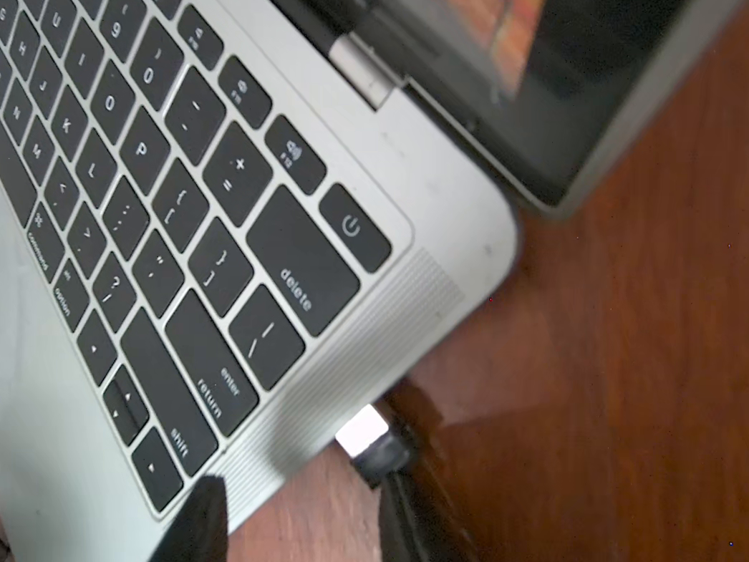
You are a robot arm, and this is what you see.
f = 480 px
Query: On which side, left or right, of the fingers is the wireless mouse receiver at pixel (371, 434)? Tell me briefly.
Result: Confirmed: right.
Query: in the cam frame, jaws up or down toward the wireless mouse receiver at pixel (371, 434)
Tell me briefly.
Result: Up, toward the wireless mouse receiver at pixel (371, 434).
Query: What is the distance between the camera and the wireless mouse receiver at pixel (371, 434)? Report lengths in inches. Roughly is fine. Answer in a sentence.
Result: I'd say 4 in.
